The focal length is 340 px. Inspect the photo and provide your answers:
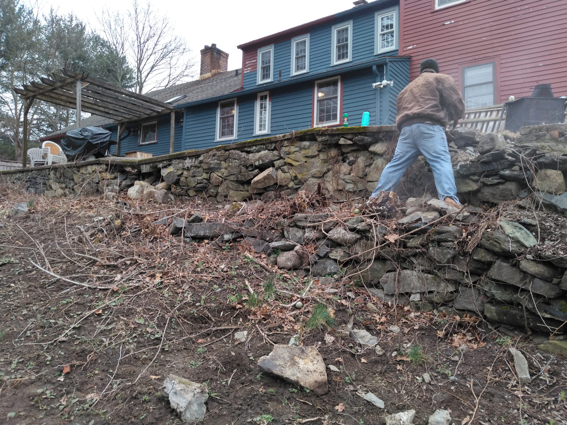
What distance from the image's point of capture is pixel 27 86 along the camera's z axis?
10156 mm

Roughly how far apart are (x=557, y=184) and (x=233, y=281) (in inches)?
137

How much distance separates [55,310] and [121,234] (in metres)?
1.63

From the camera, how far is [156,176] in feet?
23.3

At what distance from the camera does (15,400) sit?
2.24 m

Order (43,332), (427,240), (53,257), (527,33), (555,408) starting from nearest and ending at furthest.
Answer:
(555,408), (43,332), (427,240), (53,257), (527,33)

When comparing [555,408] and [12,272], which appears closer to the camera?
[555,408]

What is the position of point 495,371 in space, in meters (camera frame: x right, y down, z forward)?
(1.60, 1.20, 2.59)

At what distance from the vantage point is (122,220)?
507 centimetres

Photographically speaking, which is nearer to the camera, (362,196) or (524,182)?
(524,182)

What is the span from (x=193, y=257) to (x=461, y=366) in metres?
2.94

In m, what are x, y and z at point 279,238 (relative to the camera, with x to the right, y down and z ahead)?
(-0.05, 0.34, 4.41)

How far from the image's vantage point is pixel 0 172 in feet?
34.2

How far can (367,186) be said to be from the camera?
486cm

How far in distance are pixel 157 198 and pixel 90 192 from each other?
234cm

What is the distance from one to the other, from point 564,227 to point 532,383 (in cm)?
143

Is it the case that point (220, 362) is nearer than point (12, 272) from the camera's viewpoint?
Yes

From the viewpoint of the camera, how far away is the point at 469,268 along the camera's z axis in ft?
10.5

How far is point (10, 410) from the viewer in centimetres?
216

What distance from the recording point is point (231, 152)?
6.07m

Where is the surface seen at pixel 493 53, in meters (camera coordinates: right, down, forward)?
(5.98, -4.54, 9.80)

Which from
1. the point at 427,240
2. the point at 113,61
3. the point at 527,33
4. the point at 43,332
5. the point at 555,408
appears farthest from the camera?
the point at 113,61

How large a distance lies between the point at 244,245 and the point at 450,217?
2.40 metres
